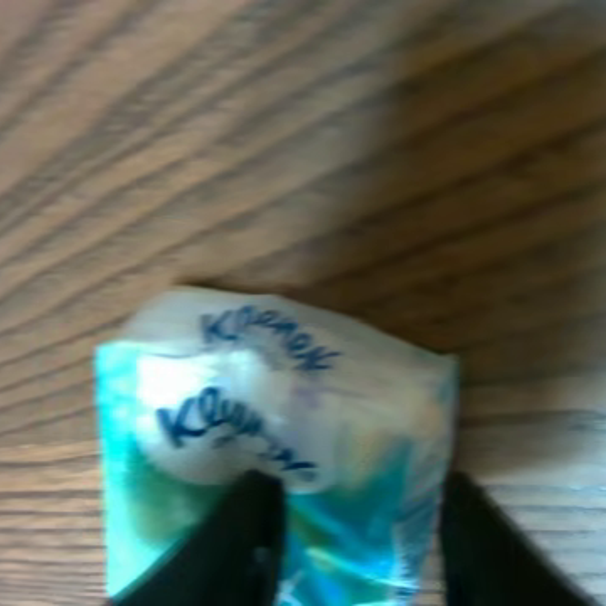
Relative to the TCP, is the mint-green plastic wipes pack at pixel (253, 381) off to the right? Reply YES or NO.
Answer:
NO.
